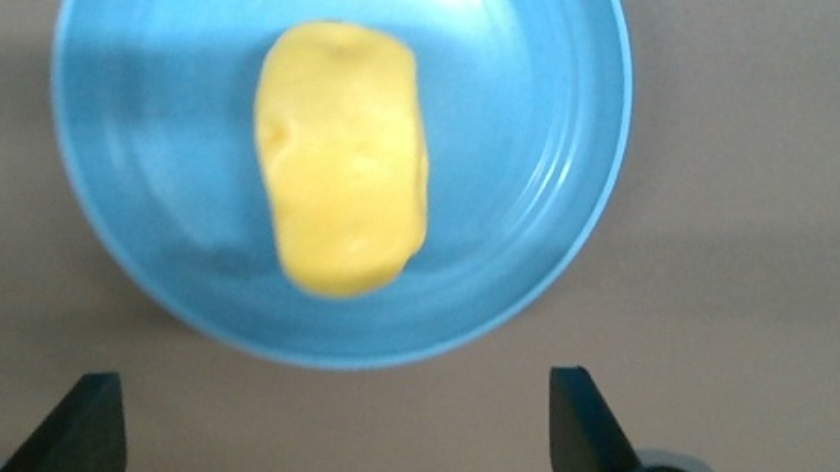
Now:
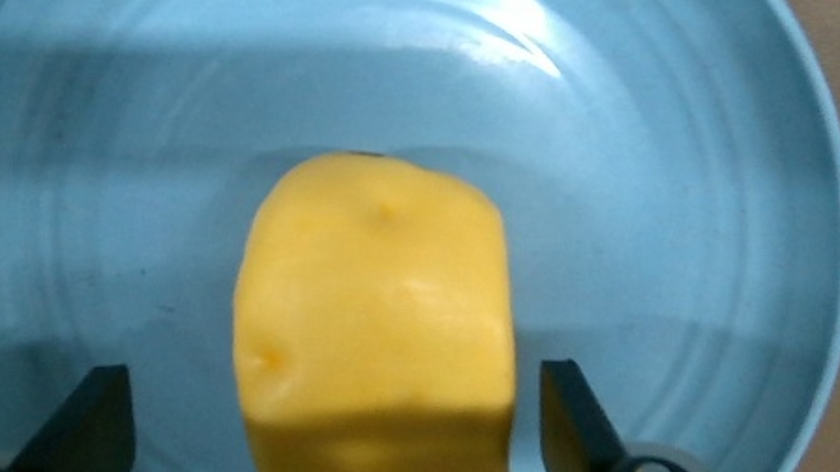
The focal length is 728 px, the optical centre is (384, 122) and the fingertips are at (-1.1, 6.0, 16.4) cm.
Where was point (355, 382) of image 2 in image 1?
[326, 143]
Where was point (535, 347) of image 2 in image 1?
[443, 159]
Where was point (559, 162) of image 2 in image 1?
[458, 33]
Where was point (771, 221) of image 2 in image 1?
[590, 67]
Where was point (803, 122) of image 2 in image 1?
[601, 0]
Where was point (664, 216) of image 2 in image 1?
[527, 67]
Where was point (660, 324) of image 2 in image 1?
[525, 139]
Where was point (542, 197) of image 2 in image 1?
[448, 56]
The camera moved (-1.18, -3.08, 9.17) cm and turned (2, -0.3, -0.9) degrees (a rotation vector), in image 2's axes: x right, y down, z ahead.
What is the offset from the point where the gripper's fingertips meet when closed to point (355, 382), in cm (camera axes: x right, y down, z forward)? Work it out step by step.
Match in image 1: (326, 143)
Lens distortion: small
Without the rotation = (326, 143) rotated by (-2, 0.3, 0.9) degrees = (329, 168)
Disparity in y = 168 - 382 = -214 px
Pixels from centre = 168 - 122 = 46 px
Depth = (focal length * move down - pixels from centre * move ahead) / disparity = (728 * (-3.08) - 46 * 9.17) / (-214) = (-2242.24 - 421.82) / (-214) = -2664.06 / (-214) = 12.4 cm
Right of the camera = (x - centre x) * depth / focal length = (355 - 384) * 12.4 / 728 = -0.5 cm
Down from the camera = (y - centre y) * depth / focal length = (382 - 122) * 12.4 / 728 = 4.4 cm
From the fingertips = (right, down, depth) - fingertips = (-0.5, 4.4, 12.4) - (-1.1, 6.0, 16.4) = (0.6, -1.6, -4.0) cm
Between the fingers? no
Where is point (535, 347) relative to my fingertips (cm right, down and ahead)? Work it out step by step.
Match in image 1: (443, 159)
Lens distortion: small
Without the rotation = (443, 159) rotated by (-2, 0.3, 0.9) degrees = (446, 186)
Disparity in y = 186 - 347 = -161 px
Pixels from centre = 186 - 122 = 64 px
Depth = (focal length * move down - pixels from centre * move ahead) / disparity = (728 * (-3.08) - 64 * 9.17) / (-161) = (-2242.24 - 586.88) / (-161) = -2829.12 / (-161) = 17.6 cm
Right of the camera = (x - centre x) * depth / focal length = (535 - 384) * 17.6 / 728 = 3.7 cm
Down from the camera = (y - centre y) * depth / focal length = (347 - 122) * 17.6 / 728 = 5.4 cm
From the fingertips = (right, down, depth) - fingertips = (3.7, 5.4, 17.6) - (-1.1, 6.0, 16.4) = (4.8, -0.6, 1.2) cm
Between the fingers? maybe
